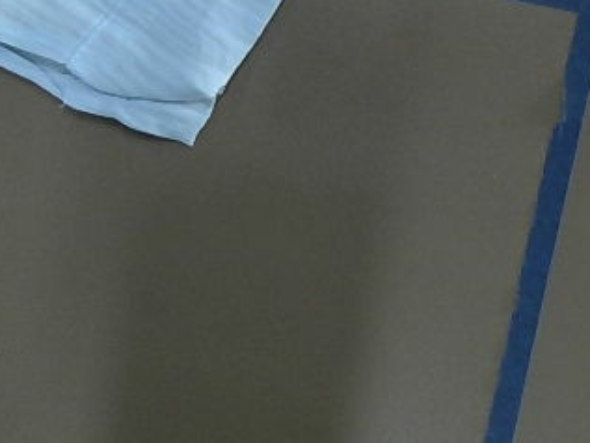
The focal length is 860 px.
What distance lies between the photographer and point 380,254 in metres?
0.314

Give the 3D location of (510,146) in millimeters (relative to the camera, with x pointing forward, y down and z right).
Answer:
(304, -27, 78)

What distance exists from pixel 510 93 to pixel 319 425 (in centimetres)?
14.0

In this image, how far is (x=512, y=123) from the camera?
0.995 ft

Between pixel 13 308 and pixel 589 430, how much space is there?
0.216 meters

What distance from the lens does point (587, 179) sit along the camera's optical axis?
0.301 meters

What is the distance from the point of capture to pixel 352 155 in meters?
0.313

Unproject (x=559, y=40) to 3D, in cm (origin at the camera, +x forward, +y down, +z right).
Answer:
(29.8, -6.5, 9.5)

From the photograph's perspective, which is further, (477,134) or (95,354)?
(95,354)

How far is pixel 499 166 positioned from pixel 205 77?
0.364 feet

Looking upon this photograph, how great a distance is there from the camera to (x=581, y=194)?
302mm

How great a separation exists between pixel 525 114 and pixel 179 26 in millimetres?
129

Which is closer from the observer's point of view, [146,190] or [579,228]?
[579,228]

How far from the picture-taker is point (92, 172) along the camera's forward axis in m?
0.329

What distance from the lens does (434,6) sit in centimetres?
30.4

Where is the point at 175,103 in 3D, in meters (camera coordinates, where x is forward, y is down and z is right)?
(0.316, -0.043, -0.043)

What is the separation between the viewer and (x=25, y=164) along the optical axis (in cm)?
33.2

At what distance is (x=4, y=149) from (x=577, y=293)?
218mm

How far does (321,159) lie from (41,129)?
105 millimetres

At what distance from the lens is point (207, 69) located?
31.1 cm

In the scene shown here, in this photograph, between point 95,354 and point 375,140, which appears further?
point 95,354
